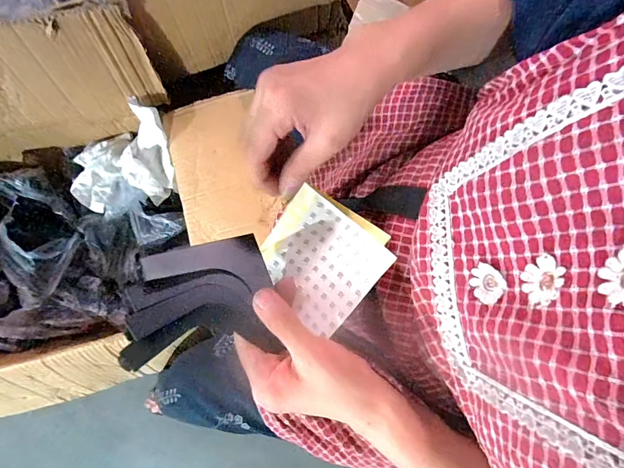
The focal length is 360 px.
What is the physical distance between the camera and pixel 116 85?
1.849 feet

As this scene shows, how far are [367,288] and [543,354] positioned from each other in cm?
13.5

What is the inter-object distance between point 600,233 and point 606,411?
3.32 inches

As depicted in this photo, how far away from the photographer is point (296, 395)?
0.859 ft

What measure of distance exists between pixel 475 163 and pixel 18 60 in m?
0.58

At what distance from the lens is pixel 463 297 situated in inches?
9.80

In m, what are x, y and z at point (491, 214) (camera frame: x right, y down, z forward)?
(0.115, -0.012, 0.233)

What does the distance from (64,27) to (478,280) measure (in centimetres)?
56.3

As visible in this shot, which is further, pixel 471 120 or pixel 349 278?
pixel 349 278

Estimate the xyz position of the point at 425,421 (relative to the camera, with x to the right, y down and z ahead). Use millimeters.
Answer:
(90, 149, 288)

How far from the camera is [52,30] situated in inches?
18.16

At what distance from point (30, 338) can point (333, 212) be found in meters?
0.65

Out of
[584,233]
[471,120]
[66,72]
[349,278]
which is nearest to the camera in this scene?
[584,233]

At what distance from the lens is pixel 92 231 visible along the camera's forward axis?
0.72 meters

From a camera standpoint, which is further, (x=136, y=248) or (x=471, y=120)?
(x=136, y=248)

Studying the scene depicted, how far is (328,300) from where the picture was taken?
32.1cm

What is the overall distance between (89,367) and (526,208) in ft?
2.17

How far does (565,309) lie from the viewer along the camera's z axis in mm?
195

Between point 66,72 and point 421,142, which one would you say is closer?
point 421,142

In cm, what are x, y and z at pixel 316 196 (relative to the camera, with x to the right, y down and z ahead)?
(0.5, -3.7, 35.2)

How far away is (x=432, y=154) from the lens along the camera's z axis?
341 millimetres

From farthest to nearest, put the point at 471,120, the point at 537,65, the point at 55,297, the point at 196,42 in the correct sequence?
the point at 55,297 → the point at 196,42 → the point at 471,120 → the point at 537,65

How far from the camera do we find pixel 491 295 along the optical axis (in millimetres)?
233
